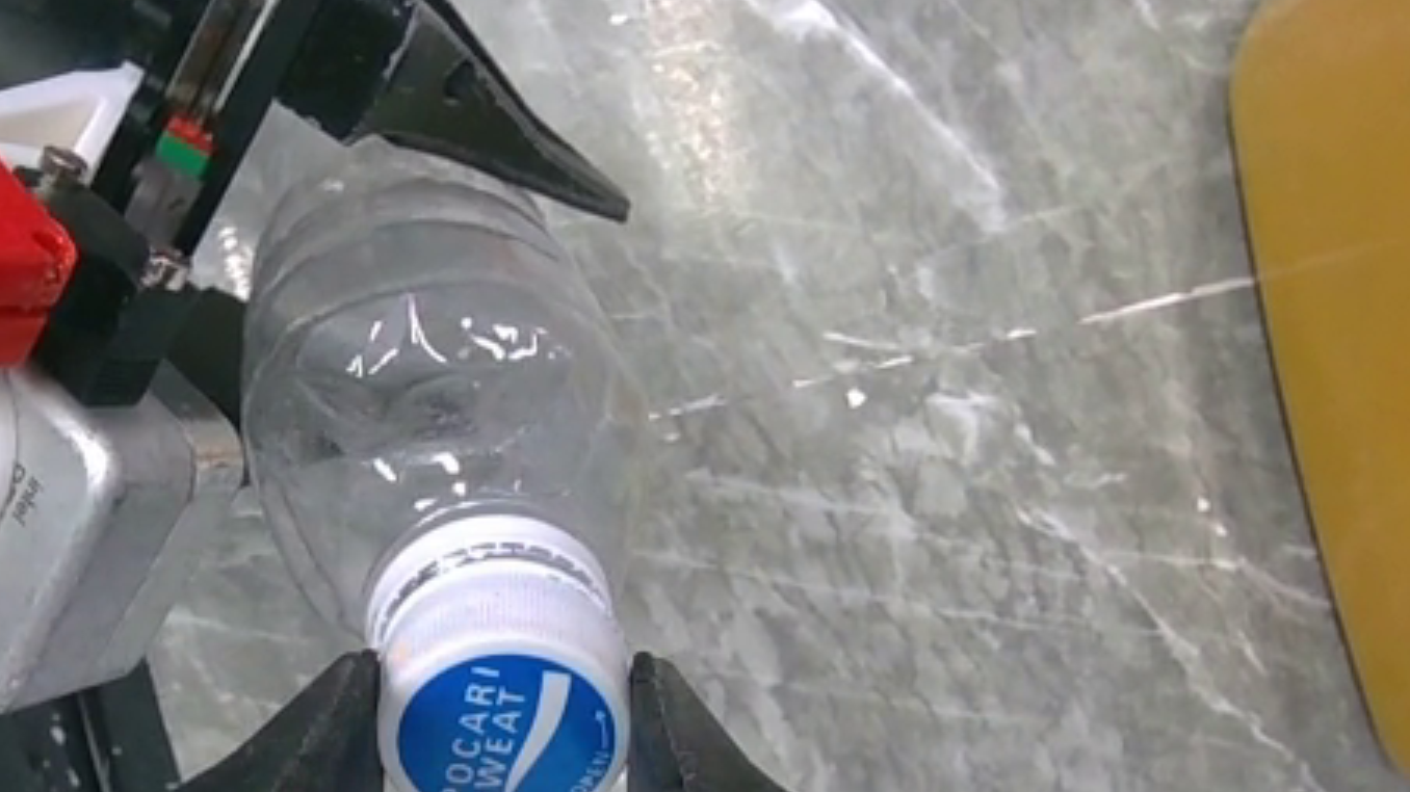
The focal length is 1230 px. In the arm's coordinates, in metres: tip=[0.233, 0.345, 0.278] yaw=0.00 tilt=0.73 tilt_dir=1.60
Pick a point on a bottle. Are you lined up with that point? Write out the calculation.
Bottle: pixel (444, 416)
Where the gripper would land if lowered vertically: (503, 687)
Offset right in the picture ≈ -0.010 m
Offset up in the picture ≈ 0.031 m
Picture right, in the arm's axes = (cos(yaw), sin(yaw)) = (cos(0.00), sin(0.00)) = (1.000, 0.000)
Picture up, in the arm's axes = (-sin(yaw), cos(yaw)) = (0.000, 1.000)
Move = offset right · picture right + offset up · picture up = -0.010 · (1.000, 0.000) + 0.031 · (0.000, 1.000) = (-0.010, 0.031) m
Goal = tip + move = (0.233, 0.345) + (-0.010, 0.031) = (0.223, 0.376) m
Length of the move = √((-0.010)² + 0.031²) = 0.033 m
Lined up (within 0.02 m)? 0.033 ≥ 0.02, so no
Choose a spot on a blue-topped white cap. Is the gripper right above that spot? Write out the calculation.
Blue-topped white cap: pixel (500, 643)
Where the gripper would land if lowered vertically: (503, 687)
Offset right in the picture ≈ 0.001 m
Offset up in the picture ≈ 0.009 m
Picture right, in the arm's axes = (cos(yaw), sin(yaw)) = (cos(0.00), sin(0.00)) = (1.000, 0.000)
Picture up, in the arm's axes = (-sin(yaw), cos(yaw)) = (0.000, 1.000)
Move = offset right · picture right + offset up · picture up = 0.001 · (1.000, 0.000) + 0.009 · (0.000, 1.000) = (0.001, 0.009) m
Goal = tip + move = (0.233, 0.345) + (0.001, 0.009) = (0.234, 0.354) m
Length of the move = √(0.001² + 0.009²) = 0.009 m
Lined up (within 0.02 m)? 0.009 < 0.02, so yes
